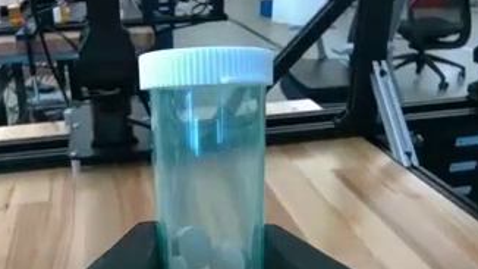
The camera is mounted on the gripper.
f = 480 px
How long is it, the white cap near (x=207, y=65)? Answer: 1.0 inches end to end.
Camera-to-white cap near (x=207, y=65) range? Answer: Roughly 3.5 inches.
